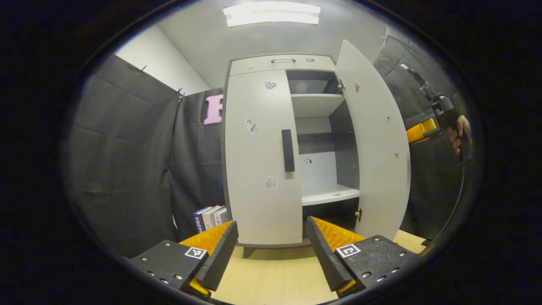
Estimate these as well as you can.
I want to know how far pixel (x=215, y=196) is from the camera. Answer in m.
roughly 1.04 metres
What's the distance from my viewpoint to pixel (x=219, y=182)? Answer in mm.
roughly 1059 millimetres
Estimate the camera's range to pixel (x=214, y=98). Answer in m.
roughly 1.18 metres
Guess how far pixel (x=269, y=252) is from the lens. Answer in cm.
roughly 52 centimetres
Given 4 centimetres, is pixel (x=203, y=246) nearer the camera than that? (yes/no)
no
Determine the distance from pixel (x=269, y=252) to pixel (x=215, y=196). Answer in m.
roughly 0.72 metres
